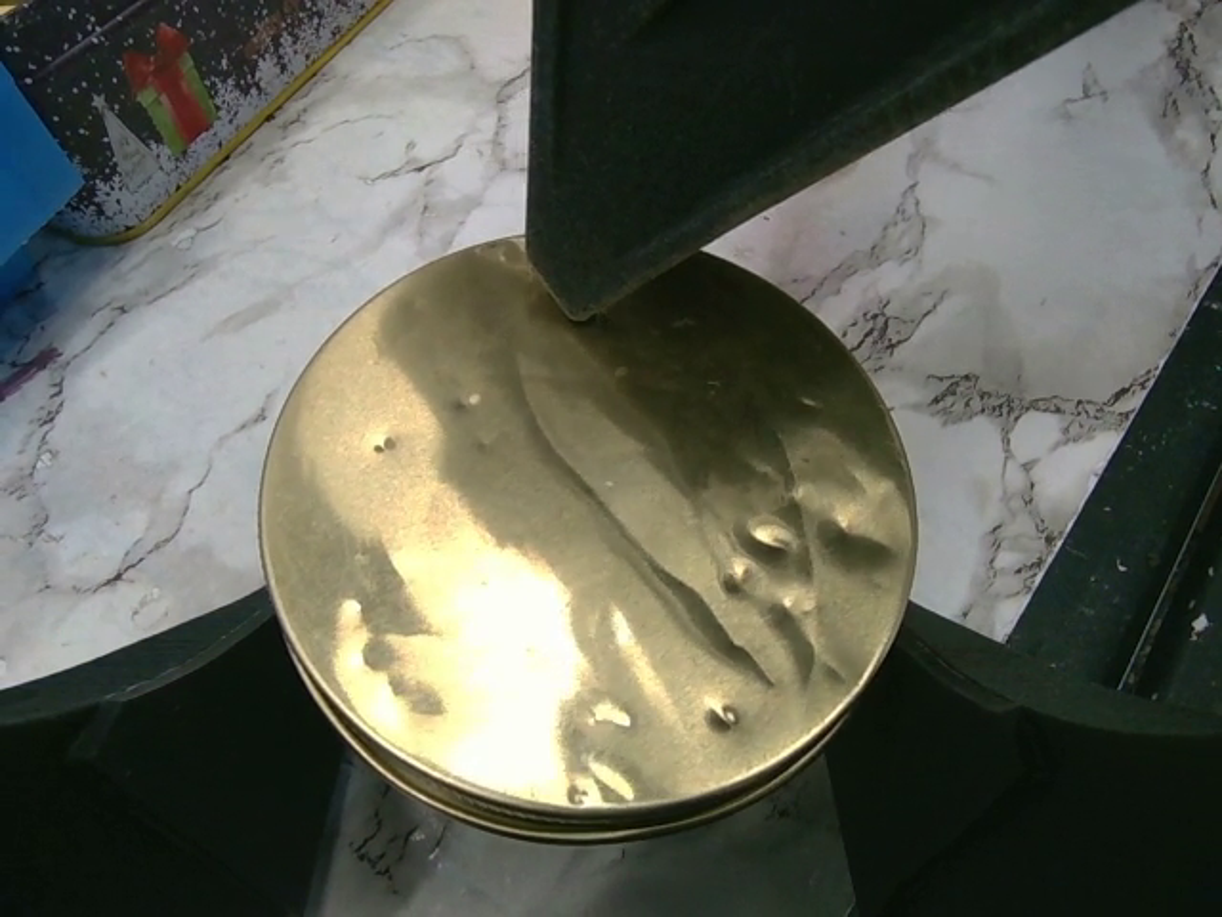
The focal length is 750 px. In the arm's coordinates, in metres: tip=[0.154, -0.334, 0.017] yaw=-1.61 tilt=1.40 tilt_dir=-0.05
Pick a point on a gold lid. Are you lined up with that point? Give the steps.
Gold lid: pixel (587, 564)
Spot straight below the gripper: (583, 562)
Error right in the image ~ 0.000 m
Error up in the image ~ -0.024 m
Image right, in the arm's axes = (cos(yaw), sin(yaw)) = (cos(-1.61), sin(-1.61)) = (-0.039, -0.999)
Image up, in the arm's axes = (-sin(yaw), cos(yaw)) = (0.999, -0.039)
Move = error right * image right + error up * image up = 0.000 * (-0.039, -0.999) + (-0.024) * (0.999, -0.039) = (-0.024, 0.001) m
New position = tip + move = (0.154, -0.334) + (-0.024, 0.001) = (0.130, -0.333) m
Distance to move = sqrt((-0.024)**2 + 0.001**2) = 0.024 m
Lined up (within 0.02 m)? 0.024 >= 0.02, so no
